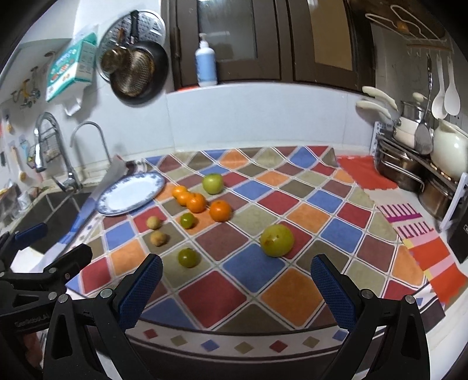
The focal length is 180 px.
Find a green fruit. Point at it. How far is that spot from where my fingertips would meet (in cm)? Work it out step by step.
Where the fingertips would meet: at (238, 250), depth ~ 12.9 cm
Green fruit: at (277, 239), depth ~ 23.8 cm
Forward = object depth - fingertip depth = 23.8 - 12.9 = 10.9 cm
Right of the fingertips ~ 5.4 cm
Down from the fingertips ~ 1.6 cm
Total distance = sqrt(forward**2 + right**2 + down**2) = sqrt(10.9**2 + 5.4**2 + 1.6**2) = 12.3 cm
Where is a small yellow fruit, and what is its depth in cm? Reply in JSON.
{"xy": [153, 223], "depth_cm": 31.7}
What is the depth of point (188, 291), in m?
0.218
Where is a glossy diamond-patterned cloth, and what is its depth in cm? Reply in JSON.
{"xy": [237, 290], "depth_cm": 21.8}
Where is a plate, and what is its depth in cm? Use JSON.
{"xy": [135, 190], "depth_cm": 45.8}
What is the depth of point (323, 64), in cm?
43.5
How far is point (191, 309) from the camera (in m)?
0.195
